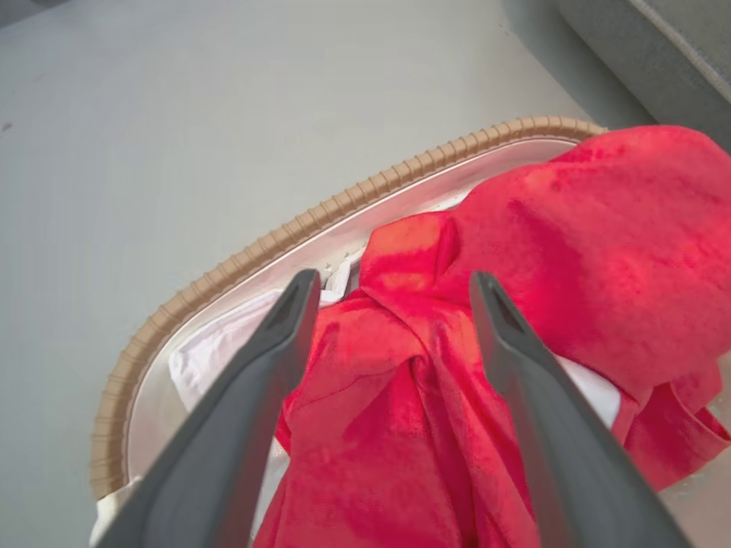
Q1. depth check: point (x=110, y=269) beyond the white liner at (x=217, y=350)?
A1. yes

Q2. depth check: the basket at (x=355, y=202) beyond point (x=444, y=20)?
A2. no

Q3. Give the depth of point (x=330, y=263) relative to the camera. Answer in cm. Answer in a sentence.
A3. Point (x=330, y=263) is at a depth of 20.1 cm.

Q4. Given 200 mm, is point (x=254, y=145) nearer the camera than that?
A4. no

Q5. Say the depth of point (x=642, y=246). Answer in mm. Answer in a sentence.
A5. From the lens, point (x=642, y=246) is about 142 mm away.

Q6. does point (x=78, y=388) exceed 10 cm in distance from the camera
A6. yes

